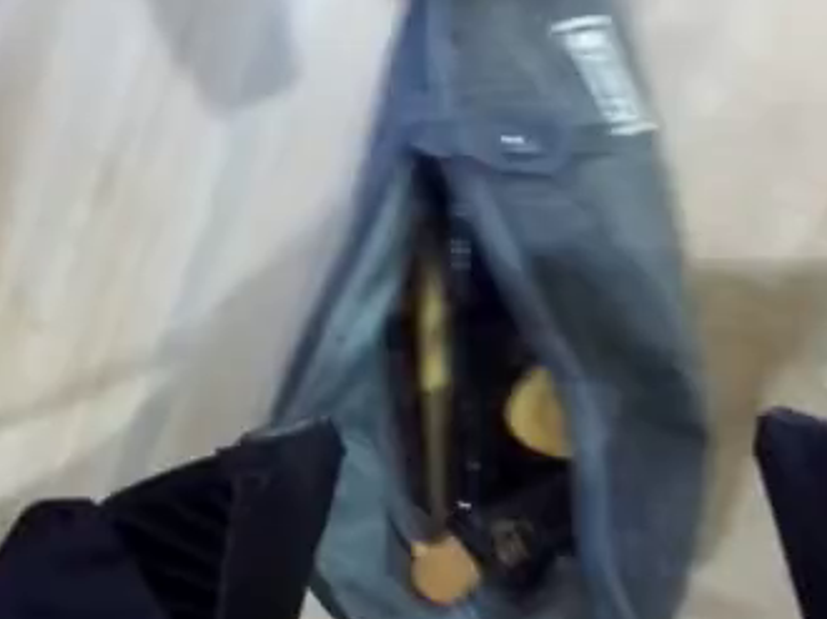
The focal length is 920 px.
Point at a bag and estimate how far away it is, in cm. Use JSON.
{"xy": [512, 527], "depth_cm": 30.2}
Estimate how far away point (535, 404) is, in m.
0.298
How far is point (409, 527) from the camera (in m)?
0.291
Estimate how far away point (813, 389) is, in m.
0.314
